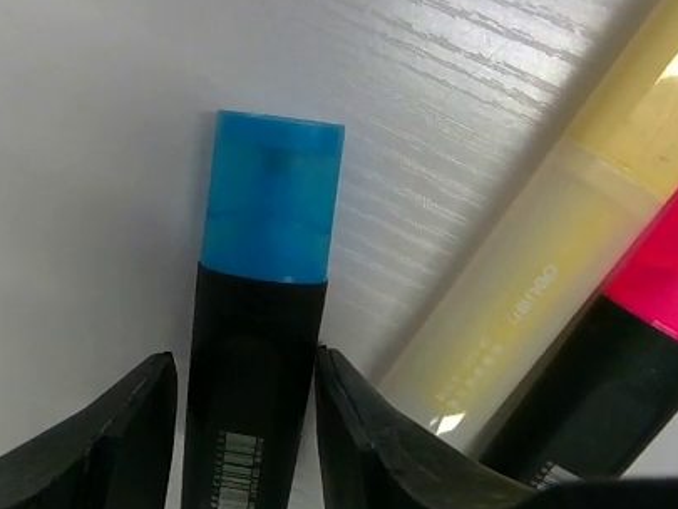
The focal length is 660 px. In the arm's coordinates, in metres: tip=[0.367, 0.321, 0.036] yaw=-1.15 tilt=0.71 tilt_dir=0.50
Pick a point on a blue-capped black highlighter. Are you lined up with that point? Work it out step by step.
Blue-capped black highlighter: at (261, 292)
Where the gripper would land, going straight down: (244, 365)
Error right in the image ≈ 0.005 m
Error up in the image ≈ 0.019 m
Image right, in the arm's axes = (cos(yaw), sin(yaw)) = (cos(-1.15), sin(-1.15)) = (0.408, -0.913)
Image up, in the arm's axes = (-sin(yaw), cos(yaw)) = (0.913, 0.408)
Move = error right · image right + error up · image up = 0.005 · (0.408, -0.913) + 0.019 · (0.913, 0.408) = (0.019, 0.003) m
Goal = tip + move = (0.367, 0.321) + (0.019, 0.003) = (0.386, 0.324) m
Distance to move = √(0.019² + 0.003²) = 0.019 m
Lined up (within 0.02 m)? 0.019 < 0.02, so yes
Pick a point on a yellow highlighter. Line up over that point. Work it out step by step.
Yellow highlighter: at (600, 208)
Where the gripper would land, going straight down: (244, 365)
Error right in the image ≈ 0.071 m
Error up in the image ≈ 0.035 m
Image right, in the arm's axes = (cos(yaw), sin(yaw)) = (cos(-1.15), sin(-1.15)) = (0.408, -0.913)
Image up, in the arm's axes = (-sin(yaw), cos(yaw)) = (0.913, 0.408)
Move = error right · image right + error up · image up = 0.071 · (0.408, -0.913) + 0.035 · (0.913, 0.408) = (0.061, -0.051) m
Goal = tip + move = (0.367, 0.321) + (0.061, -0.051) = (0.428, 0.270) m
Distance to move = √(0.061² + (-0.051)²) = 0.080 m
Lined up before the move (within 0.02 m)? 0.080 ≥ 0.02, so no
